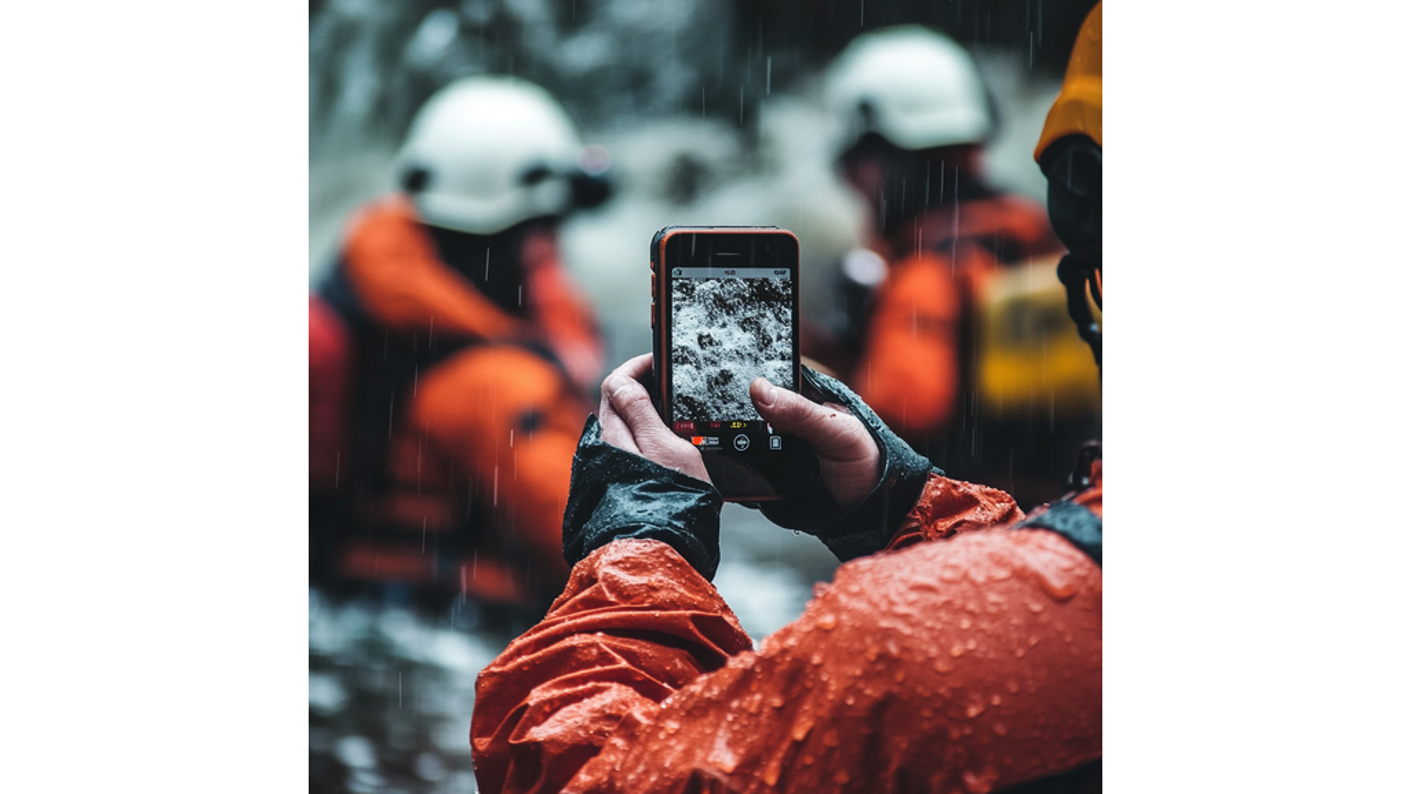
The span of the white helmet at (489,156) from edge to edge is 0.23 metres.
